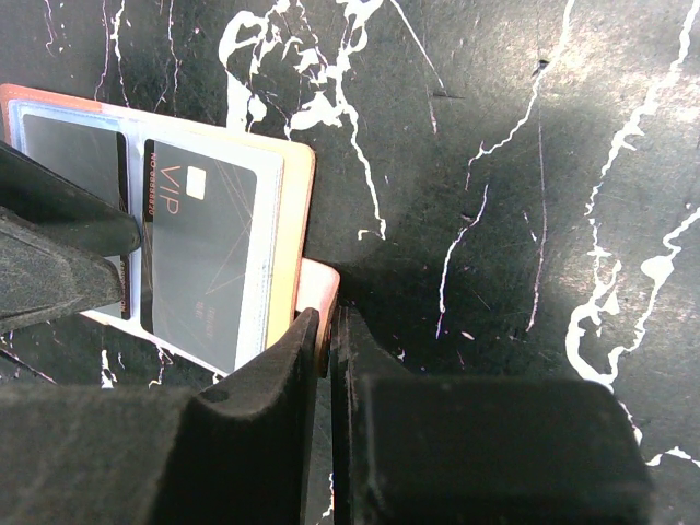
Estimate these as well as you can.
From where this photo was taken, how far away is the spot at pixel 158,183 in millimeters? Just the number.
172
Which one is closer up, the spot at pixel 483,313 or the spot at pixel 628,249?
spot at pixel 628,249
How far away from the viewer does the spot at pixel 331,259 sit in millimeters? Just the number.
156
The spot at pixel 493,356 is how far from the camera in millimeters? Just the number.
142
Distance from camera: which is greater, the spot at pixel 266,106 or the spot at pixel 493,393?
spot at pixel 266,106
